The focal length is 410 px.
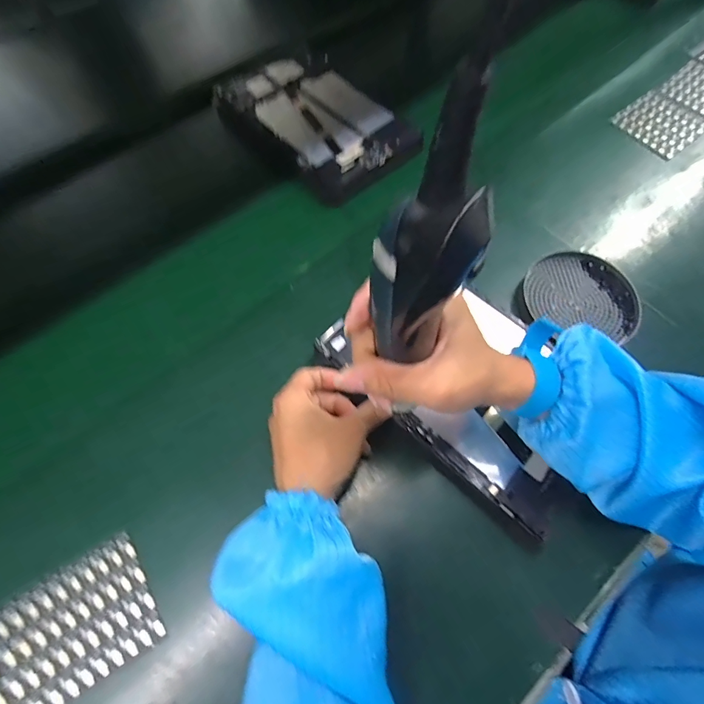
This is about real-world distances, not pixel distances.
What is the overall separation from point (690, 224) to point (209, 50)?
4.061 ft

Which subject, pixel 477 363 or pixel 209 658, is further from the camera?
pixel 209 658

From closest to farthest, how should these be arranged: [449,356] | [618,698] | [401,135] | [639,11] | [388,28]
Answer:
[449,356] < [618,698] < [401,135] < [639,11] < [388,28]

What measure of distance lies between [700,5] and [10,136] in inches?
63.14

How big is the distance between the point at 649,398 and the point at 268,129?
0.49 m

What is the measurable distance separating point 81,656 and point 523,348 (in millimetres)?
374

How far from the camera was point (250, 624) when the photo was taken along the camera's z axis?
0.23 meters

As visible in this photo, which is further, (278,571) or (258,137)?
(258,137)

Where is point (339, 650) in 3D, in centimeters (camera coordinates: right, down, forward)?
(-0.6, 16.7, 23.7)

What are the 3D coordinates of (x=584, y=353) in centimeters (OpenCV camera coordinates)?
(15.1, 0.1, 26.0)

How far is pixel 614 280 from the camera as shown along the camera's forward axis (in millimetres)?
406

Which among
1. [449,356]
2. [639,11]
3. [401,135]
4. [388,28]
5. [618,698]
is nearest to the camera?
[449,356]

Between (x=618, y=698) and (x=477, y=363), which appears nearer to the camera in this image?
(x=477, y=363)

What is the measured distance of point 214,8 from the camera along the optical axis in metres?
1.07

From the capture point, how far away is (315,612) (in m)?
0.23

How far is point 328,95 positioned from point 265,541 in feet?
1.70

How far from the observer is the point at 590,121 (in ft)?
1.73

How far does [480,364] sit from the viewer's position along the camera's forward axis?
23.3 centimetres

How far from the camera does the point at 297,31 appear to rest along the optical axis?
3.708 feet

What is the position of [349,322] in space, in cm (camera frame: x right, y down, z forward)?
(-0.1, -1.6, 22.1)

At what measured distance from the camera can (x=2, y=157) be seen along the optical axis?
1198mm

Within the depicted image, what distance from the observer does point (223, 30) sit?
3.635ft

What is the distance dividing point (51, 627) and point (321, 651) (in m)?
0.21
